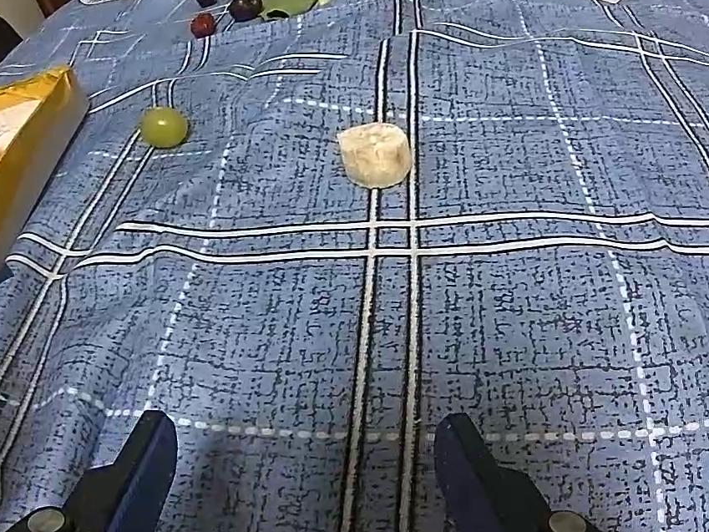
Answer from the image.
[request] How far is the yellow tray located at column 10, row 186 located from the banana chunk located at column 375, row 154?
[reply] Roughly 7.6 inches.
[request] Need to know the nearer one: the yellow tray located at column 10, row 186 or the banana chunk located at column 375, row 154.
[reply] The banana chunk is closer to the camera.
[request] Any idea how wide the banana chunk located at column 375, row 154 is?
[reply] About 1.2 inches, judging by the image.
